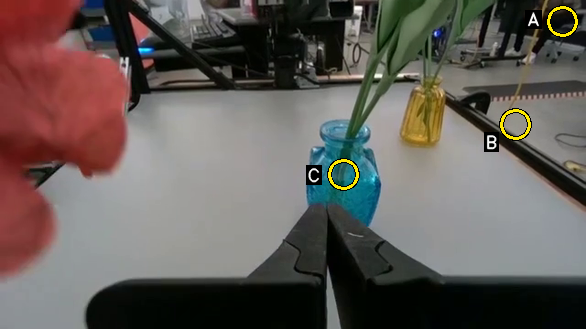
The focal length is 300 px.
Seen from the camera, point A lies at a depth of five hundred four centimetres.
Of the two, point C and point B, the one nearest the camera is point C.
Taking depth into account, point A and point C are six hundred ninety-seven centimetres apart.
